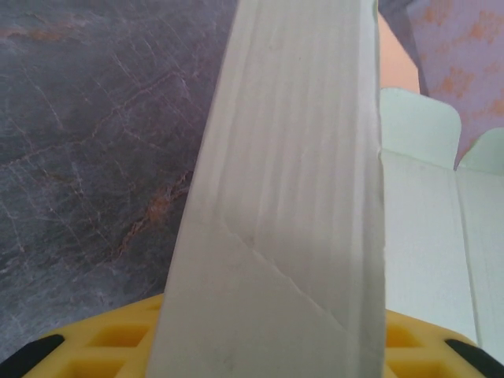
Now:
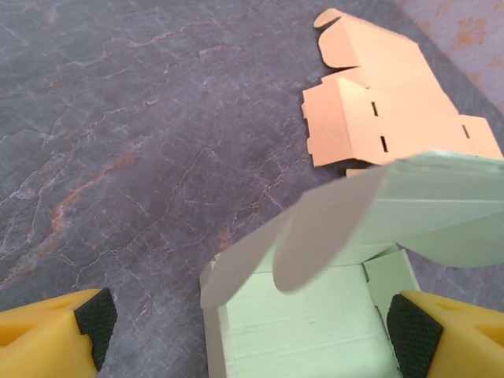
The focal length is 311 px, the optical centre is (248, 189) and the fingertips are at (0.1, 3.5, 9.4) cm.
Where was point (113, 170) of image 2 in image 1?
[27, 39]
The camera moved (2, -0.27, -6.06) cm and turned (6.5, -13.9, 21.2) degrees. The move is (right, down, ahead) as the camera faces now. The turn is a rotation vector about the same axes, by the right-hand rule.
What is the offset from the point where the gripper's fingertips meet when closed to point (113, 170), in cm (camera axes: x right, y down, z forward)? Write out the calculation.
Match in image 1: (27, 39)
Lens distortion: small
With the camera's turn undone = (27, 39) rotated by (-6.5, 13.9, -21.2) degrees = (104, 158)
Parallax in y = 158 - 170 = -12 px
Pixels from centre = 158 - 189 = -31 px
Depth = (focal length × move down - pixels from centre × move ahead) / parallax = (311 × (-0.27) - (-31) × (-6.06)) / (-12) = (-83.97 - 187.86) / (-12) = -271.83 / (-12) = 22.7 cm
Right of the camera = (x - centre x) × depth / focal length = (113 - 248) × 22.7 / 311 = -9.9 cm
Down from the camera = (y - centre y) × depth / focal length = (170 - 189) × 22.7 / 311 = -1.4 cm
From the fingertips = (right, down, depth) - fingertips = (-9.9, -1.4, 22.7) - (0.1, 3.5, 9.4) = (-10.0, -4.9, 13.3) cm
Between the fingers? no
